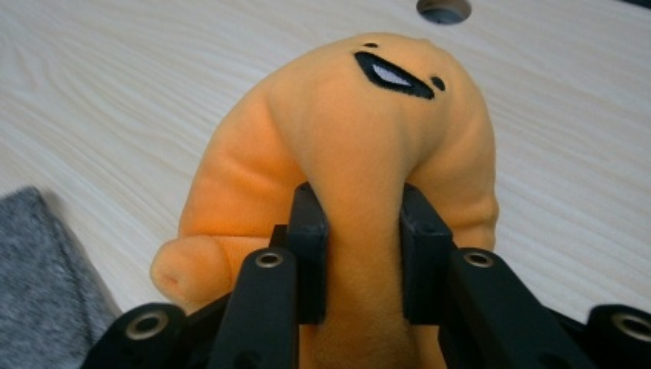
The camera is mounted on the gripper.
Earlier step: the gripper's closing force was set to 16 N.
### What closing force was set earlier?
16 N

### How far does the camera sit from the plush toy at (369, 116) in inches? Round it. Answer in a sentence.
The depth is 3 inches.

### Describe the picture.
A black gripper has its jaws around a soft orange plush toy with a smiling face, above a pale wood-grain surface with a grey cloth to the left.

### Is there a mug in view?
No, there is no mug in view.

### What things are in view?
An orange plush toy, black gripper jaws, a grey cloth and a pale wood-grain surface with a round hole are in view.

